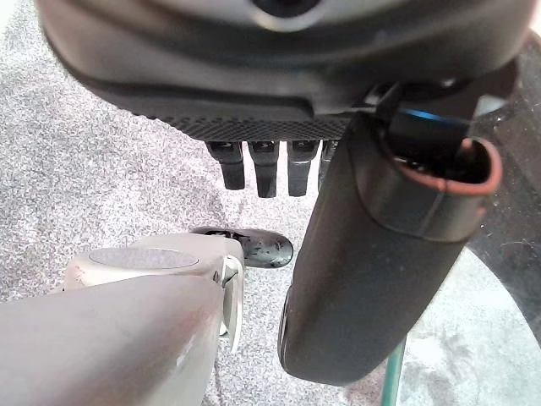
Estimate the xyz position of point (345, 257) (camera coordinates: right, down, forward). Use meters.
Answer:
(0.013, 0.009, 0.054)

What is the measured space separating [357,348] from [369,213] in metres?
0.043

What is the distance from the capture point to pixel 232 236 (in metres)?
0.433

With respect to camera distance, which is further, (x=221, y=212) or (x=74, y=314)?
(x=221, y=212)

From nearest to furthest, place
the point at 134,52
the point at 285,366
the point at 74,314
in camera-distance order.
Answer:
the point at 134,52
the point at 74,314
the point at 285,366

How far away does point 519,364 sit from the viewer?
18.95 inches

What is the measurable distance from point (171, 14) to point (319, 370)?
9.5cm

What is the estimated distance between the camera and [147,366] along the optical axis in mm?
61

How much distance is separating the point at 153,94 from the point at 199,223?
0.437 meters

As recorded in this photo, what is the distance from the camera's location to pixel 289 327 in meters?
0.077

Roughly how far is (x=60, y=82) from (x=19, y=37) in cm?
13.4

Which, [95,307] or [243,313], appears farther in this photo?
[243,313]

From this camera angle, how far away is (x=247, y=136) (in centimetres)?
10.1

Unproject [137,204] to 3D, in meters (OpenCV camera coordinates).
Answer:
(-0.264, -0.020, 0.467)

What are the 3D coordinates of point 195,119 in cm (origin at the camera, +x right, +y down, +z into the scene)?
(-2.4, -2.7, 7.2)

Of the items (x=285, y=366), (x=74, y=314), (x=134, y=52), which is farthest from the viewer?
(x=285, y=366)

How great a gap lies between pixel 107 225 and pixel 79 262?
338mm

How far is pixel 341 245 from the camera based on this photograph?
5.4cm

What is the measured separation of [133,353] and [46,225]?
537 mm

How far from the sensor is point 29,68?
19.02 inches

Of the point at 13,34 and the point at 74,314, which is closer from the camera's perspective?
the point at 74,314

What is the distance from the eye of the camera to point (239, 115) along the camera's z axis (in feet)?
0.206

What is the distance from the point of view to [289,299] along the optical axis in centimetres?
7.7
